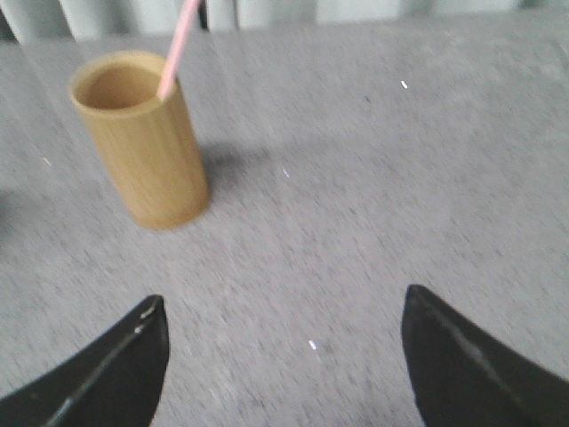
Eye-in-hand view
Tell me how far into the scene the spot at pixel (171, 130) sits, measured from the camera. Roughly is fine. Answer in a sentence. Answer: The spot at pixel (171, 130) appears at a camera distance of 33 cm.
Which lies at the greater depth: the spot at pixel (308, 253) or the spot at pixel (435, 310)? Answer in a sentence. Answer: Given the spot at pixel (308, 253) and the spot at pixel (435, 310), the farther one from the lens is the spot at pixel (308, 253).
Can you tell how far the spot at pixel (512, 213) is from the camera? Roughly is fine. Answer in a sentence. Answer: The estimated depth of the spot at pixel (512, 213) from the camera is 40 cm.
What's the camera's distance to the spot at pixel (263, 246)? Roughly is fine. Answer in a sentence. Answer: The distance between the lens and the spot at pixel (263, 246) is 38 cm.
If I'm looking through this camera, how far away is the spot at pixel (308, 37)? Roughly is fine. Answer in a sentence. Answer: The camera sees the spot at pixel (308, 37) at a depth of 63 cm.
How far is the spot at pixel (404, 25) from me, looking through this camera? Roughly is fine. Answer in a sentence. Answer: The spot at pixel (404, 25) is at a depth of 63 cm.
